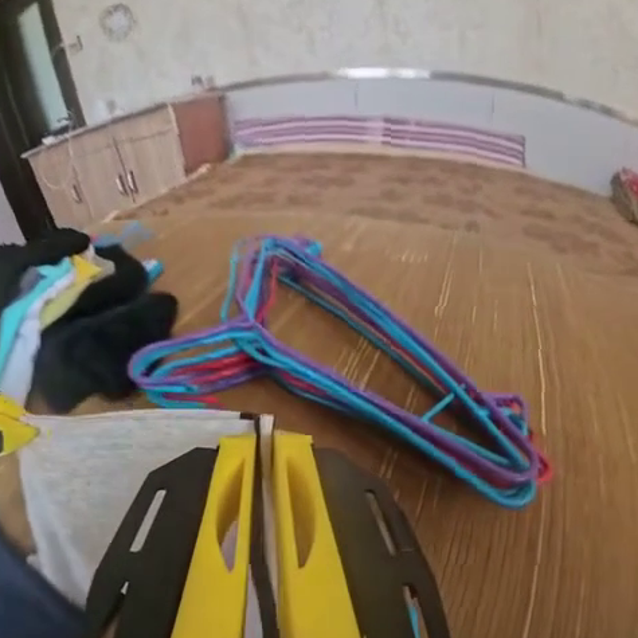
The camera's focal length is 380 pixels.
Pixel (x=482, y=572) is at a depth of 238 mm.
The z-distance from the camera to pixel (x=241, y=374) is 411 mm.
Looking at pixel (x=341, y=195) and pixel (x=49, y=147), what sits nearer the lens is pixel (x=341, y=195).
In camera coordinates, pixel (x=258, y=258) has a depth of 547 mm.
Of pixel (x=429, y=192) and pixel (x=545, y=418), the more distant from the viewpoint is pixel (x=429, y=192).
